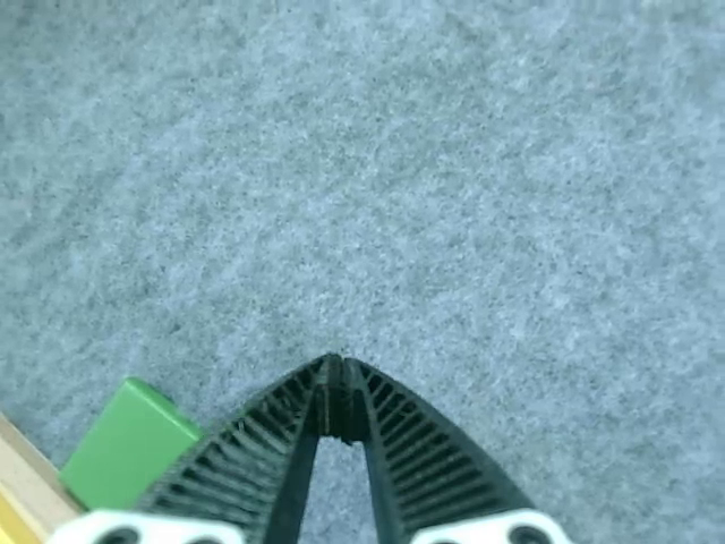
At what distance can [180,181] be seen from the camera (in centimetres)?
17.8

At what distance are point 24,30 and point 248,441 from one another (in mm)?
221

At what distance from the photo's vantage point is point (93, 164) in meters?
0.19

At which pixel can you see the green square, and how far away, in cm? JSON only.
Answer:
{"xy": [126, 445], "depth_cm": 14.9}

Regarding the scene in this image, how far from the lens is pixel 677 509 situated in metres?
0.13

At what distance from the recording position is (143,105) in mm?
191

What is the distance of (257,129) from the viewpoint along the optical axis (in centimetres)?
17.7

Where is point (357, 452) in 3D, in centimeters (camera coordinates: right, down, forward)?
(-0.5, 5.1, 14.4)

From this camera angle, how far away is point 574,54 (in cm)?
16.1

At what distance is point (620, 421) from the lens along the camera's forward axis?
13.3 centimetres

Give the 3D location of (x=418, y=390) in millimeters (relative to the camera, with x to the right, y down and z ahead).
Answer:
(12, 33, 145)

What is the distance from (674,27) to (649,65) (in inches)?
0.59

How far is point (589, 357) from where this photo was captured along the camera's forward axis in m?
0.14

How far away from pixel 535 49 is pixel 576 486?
0.13 meters

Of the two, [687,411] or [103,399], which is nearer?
[687,411]

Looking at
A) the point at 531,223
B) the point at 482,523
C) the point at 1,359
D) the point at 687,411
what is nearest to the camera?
the point at 482,523

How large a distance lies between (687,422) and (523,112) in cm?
9.8

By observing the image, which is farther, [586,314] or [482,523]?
[586,314]
